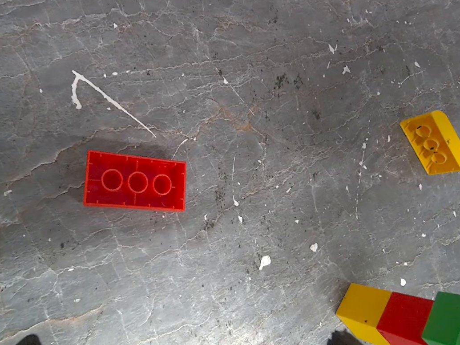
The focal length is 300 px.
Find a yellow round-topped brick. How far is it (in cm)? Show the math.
Position in the image: (432, 144)
Edge pixels: (420, 115), (452, 172)
Size in pixels = sqrt((452 - 420)**2 + (172 - 115)**2) = 65 px
Physical size ~ 6.5 cm
Distance = focal length * physical size / size in pixels = 300 * 6.5 / 65 = 30.0 cm
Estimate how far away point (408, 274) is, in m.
0.296
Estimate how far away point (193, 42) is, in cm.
23.9
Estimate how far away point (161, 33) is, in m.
0.230
